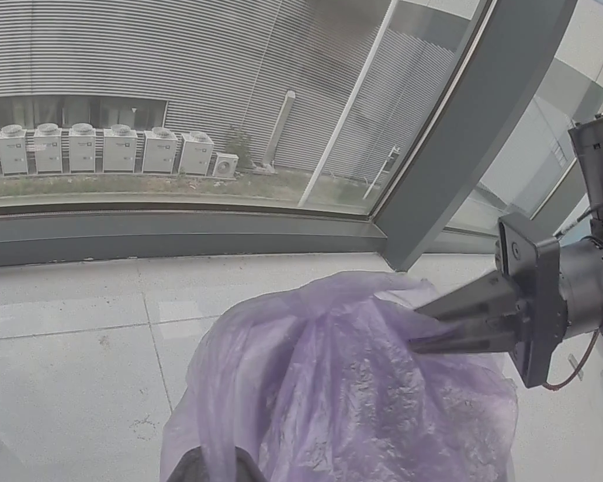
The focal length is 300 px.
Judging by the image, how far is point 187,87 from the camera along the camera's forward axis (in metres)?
0.41

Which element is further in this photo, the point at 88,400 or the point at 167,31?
the point at 167,31

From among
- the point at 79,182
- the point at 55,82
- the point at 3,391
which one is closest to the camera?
the point at 3,391

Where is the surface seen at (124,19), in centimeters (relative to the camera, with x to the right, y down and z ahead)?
(-19.7, -29.5, 30.4)

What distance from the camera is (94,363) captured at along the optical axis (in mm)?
298

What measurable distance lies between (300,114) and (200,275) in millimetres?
338

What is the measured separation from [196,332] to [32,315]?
0.800 feet

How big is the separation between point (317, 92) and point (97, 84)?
1.178ft

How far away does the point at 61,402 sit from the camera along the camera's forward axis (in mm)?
240

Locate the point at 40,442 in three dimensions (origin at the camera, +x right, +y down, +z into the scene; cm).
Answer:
(-26.7, 21.3, 19.5)

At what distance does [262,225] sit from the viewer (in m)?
0.61

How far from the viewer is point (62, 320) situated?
1.035 ft

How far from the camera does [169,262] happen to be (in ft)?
1.63

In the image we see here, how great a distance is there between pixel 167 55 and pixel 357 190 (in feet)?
1.72

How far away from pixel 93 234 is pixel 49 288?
4.30 inches

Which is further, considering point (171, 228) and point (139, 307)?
point (171, 228)

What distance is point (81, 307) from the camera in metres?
0.35

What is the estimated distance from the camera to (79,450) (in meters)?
0.21

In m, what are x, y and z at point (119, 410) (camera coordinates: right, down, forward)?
(-0.204, 0.197, 0.273)

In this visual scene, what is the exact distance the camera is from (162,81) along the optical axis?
38.5 cm

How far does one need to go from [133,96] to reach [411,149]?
2.066 feet

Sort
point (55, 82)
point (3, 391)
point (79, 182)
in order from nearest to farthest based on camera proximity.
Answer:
point (3, 391), point (55, 82), point (79, 182)

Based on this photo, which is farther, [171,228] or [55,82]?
[171,228]
